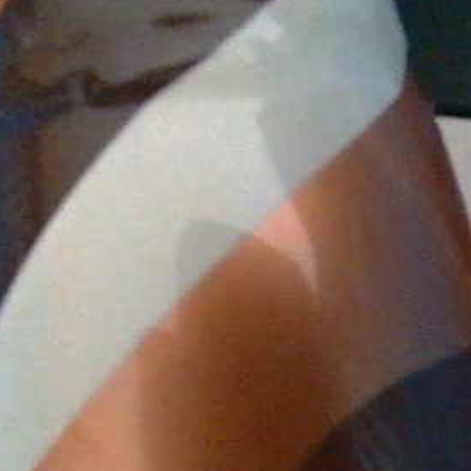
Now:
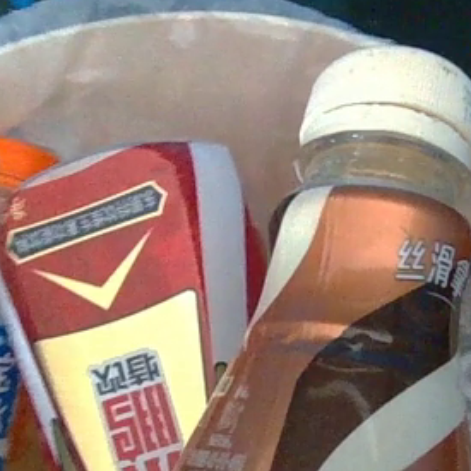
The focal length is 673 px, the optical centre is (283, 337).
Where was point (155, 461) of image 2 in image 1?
out of view
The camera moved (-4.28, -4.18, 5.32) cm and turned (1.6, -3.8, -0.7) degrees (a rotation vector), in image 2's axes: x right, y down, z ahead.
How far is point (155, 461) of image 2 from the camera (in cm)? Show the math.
Same point in image 1: out of view, so can't triangulate
Estimated depth ≈ 13.6 cm
